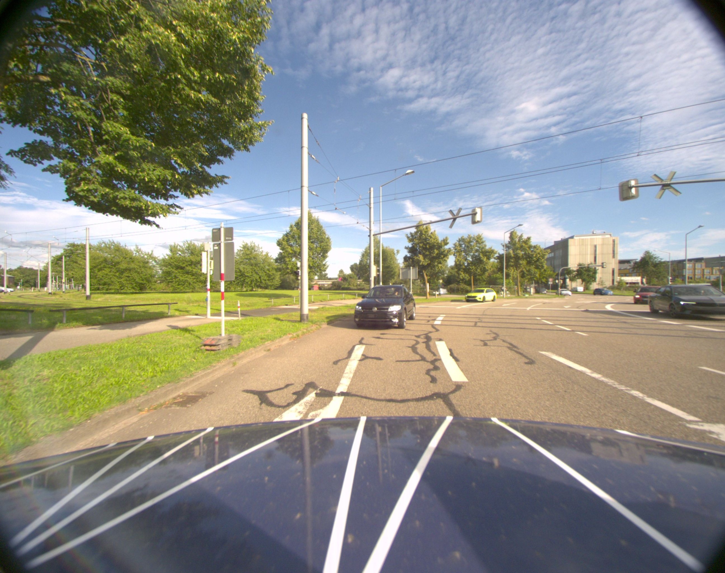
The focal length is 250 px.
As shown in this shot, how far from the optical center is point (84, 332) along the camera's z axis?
9340mm

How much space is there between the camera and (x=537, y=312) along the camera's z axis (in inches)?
607

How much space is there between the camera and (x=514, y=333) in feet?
28.8

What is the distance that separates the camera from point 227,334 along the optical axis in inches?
334

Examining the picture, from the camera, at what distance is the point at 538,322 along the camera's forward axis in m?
11.3

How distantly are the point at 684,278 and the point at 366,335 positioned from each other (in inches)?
2255

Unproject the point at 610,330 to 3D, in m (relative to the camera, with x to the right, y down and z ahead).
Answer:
(8.83, 1.45, 9.12)

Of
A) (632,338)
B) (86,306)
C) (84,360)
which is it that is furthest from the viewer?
(86,306)

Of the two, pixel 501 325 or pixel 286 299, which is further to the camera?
pixel 286 299

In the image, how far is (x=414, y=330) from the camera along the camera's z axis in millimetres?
9662

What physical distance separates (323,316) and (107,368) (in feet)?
32.9

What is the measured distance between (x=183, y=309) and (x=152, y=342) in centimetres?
1355

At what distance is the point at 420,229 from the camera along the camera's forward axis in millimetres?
28834

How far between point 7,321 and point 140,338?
869 centimetres

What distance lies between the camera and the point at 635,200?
39.9 ft

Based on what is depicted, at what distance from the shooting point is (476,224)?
595 inches

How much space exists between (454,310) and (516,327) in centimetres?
741

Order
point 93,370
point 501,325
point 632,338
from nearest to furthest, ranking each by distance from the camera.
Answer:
point 93,370
point 632,338
point 501,325

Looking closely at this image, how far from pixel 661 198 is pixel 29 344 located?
24336 millimetres

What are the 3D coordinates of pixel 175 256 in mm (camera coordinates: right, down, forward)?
(-30843, -5388, 41673)

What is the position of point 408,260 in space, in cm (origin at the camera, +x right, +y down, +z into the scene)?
(527, -345, 3001)

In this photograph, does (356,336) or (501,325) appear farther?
(501,325)

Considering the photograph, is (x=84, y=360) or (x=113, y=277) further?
(x=113, y=277)
